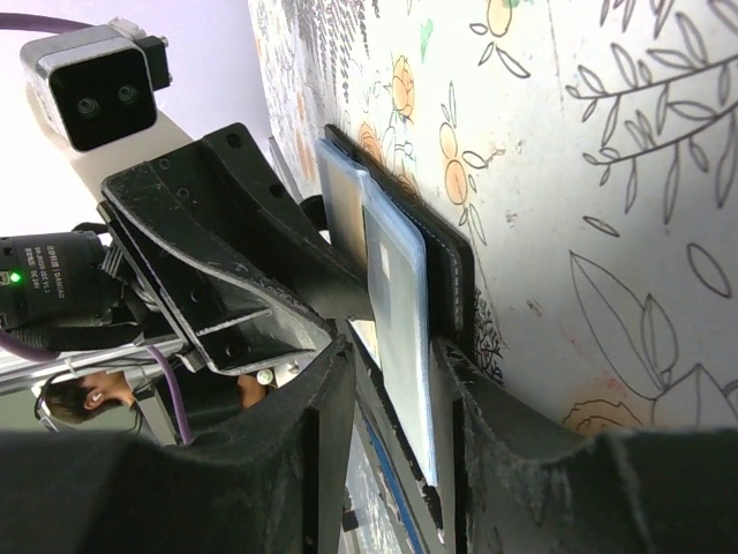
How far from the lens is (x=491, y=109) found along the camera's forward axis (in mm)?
96

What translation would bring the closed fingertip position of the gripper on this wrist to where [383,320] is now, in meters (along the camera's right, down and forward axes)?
(-0.001, -0.004, 0.038)

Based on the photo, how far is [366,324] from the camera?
0.781ft

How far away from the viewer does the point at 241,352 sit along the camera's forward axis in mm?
236

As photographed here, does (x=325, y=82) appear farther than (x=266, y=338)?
Yes

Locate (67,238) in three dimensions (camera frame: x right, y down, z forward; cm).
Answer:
(-16.5, -2.1, 28.0)

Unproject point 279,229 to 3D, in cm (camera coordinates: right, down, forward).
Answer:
(-3.9, -2.1, 22.5)

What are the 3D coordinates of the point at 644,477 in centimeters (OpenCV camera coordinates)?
(1.7, 1.3, 3.0)

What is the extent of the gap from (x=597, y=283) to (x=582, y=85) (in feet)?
0.097

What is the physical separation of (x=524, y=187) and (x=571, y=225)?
0.049 ft

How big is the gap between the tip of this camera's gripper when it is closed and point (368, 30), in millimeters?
100

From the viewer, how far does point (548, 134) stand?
0.080 metres

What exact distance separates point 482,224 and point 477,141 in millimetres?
18

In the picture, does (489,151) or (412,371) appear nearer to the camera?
(489,151)

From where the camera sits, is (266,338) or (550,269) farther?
(266,338)

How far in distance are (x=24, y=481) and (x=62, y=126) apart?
0.232 m

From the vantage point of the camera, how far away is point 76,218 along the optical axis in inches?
27.68

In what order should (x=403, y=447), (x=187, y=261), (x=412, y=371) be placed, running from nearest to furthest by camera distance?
(x=412, y=371), (x=187, y=261), (x=403, y=447)

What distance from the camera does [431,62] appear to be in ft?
0.387

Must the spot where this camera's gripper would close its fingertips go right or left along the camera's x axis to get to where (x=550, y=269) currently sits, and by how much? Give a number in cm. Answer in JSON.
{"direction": "right", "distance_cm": 2.6}

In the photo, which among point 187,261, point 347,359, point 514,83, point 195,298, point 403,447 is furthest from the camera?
point 403,447

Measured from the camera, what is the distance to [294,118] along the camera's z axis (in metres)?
0.391

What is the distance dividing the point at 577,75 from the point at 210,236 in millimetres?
173

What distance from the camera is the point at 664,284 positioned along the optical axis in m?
0.063

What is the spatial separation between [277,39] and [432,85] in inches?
12.10

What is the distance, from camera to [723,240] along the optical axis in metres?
0.053

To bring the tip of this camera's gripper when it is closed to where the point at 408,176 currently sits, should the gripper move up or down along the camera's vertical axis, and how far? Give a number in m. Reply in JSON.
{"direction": "up", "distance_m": 0.051}
